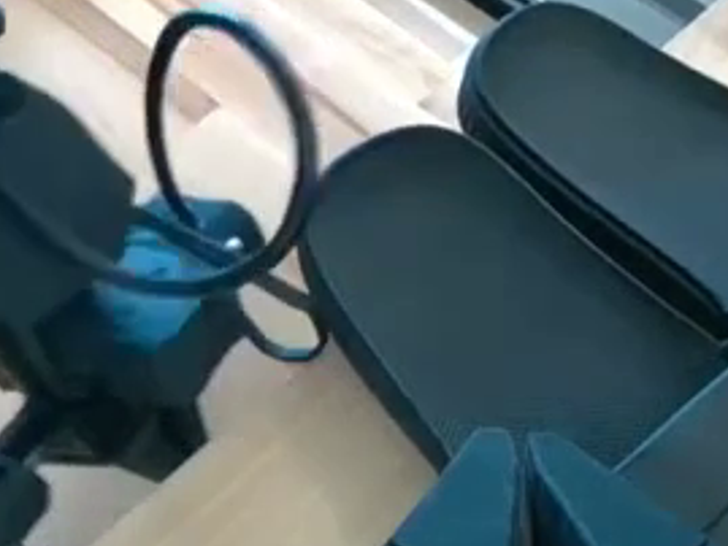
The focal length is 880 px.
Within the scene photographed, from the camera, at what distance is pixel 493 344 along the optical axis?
28.4 cm

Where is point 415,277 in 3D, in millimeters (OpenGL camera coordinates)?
(18, -2, -295)

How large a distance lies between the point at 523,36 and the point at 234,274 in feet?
0.48

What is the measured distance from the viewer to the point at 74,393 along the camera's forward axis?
1.106 feet

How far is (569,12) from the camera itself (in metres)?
0.36

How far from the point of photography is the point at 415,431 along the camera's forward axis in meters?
0.28

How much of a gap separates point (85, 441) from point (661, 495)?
8.81 inches

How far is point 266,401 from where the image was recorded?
0.30 m

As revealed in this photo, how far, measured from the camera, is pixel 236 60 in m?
0.58

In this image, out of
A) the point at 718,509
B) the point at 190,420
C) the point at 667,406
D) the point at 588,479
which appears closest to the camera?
the point at 588,479

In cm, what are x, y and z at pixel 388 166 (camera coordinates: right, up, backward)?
(0.9, 3.7, -31.3)

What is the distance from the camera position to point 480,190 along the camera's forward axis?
0.31 meters

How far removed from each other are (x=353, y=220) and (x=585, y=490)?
0.22m

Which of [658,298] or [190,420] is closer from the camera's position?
[658,298]

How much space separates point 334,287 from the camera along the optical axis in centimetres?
29.2

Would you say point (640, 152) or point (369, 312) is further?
point (640, 152)

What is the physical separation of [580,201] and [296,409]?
123 millimetres

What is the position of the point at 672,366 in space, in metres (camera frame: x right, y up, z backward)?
(0.101, -0.030, -0.280)

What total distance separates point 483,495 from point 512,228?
228 mm

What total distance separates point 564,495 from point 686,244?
0.24 m

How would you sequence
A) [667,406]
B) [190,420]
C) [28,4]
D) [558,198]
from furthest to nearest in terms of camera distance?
[28,4], [190,420], [558,198], [667,406]

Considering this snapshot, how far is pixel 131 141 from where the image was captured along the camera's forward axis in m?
0.55
